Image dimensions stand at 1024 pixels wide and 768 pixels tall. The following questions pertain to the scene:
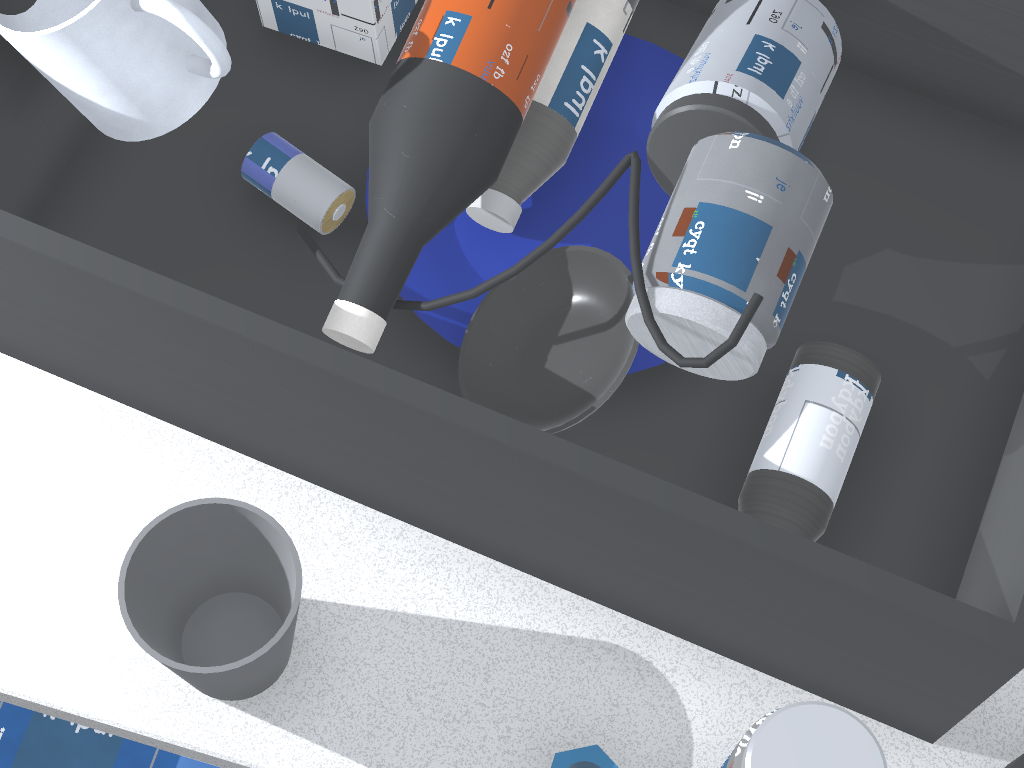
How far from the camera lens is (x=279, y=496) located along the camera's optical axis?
955mm

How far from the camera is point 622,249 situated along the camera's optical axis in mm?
1020

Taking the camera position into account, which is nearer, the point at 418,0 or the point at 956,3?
the point at 956,3

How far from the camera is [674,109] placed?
3.038ft

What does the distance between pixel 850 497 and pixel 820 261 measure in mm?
150

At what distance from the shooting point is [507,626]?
3.051ft

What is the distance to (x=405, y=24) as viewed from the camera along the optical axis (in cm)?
108.4

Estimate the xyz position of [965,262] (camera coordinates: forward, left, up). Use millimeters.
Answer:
(1030, -272, 73)

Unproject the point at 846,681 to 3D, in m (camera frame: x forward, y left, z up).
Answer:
(0.882, -0.172, -0.153)

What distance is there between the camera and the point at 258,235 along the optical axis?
1.02 metres

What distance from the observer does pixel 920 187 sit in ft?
3.45

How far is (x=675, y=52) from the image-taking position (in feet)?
3.56

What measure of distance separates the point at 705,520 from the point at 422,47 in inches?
12.17

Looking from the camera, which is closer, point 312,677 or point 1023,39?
point 312,677

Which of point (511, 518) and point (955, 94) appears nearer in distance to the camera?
point (511, 518)

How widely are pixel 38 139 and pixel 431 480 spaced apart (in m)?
0.32

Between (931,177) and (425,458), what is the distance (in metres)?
0.40
